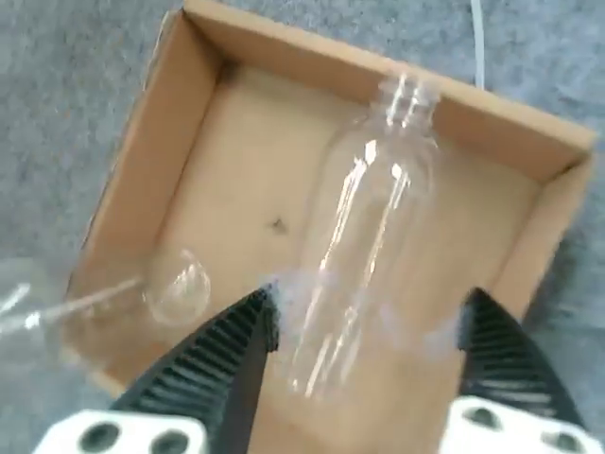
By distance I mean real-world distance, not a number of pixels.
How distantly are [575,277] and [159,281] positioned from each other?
17.9cm

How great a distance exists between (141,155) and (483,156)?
0.450 ft

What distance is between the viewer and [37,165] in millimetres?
233

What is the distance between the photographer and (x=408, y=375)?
177mm

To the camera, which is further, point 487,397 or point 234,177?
point 234,177

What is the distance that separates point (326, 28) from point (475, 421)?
0.164 m

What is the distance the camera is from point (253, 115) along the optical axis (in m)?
0.194

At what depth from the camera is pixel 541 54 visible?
16.2 cm

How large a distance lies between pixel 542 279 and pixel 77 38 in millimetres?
248

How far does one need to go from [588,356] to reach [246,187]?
15.2cm

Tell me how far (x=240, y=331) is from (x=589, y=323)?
0.133 metres

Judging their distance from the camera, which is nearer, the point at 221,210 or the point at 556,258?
the point at 556,258

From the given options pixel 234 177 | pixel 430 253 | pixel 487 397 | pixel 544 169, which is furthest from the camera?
pixel 234 177

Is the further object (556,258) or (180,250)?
(180,250)

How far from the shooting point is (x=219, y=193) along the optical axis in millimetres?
199

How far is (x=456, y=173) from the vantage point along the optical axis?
0.170 meters

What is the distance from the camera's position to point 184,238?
0.672ft

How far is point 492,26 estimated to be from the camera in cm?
16.7

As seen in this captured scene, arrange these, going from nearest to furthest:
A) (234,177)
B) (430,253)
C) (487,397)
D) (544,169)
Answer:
1. (487,397)
2. (544,169)
3. (430,253)
4. (234,177)

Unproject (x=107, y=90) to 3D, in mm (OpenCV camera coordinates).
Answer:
(-99, -70, 220)

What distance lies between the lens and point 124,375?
177 mm

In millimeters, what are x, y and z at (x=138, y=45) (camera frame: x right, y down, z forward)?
(-81, -90, 214)

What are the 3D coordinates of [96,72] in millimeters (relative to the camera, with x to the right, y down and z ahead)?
(-106, -80, 221)
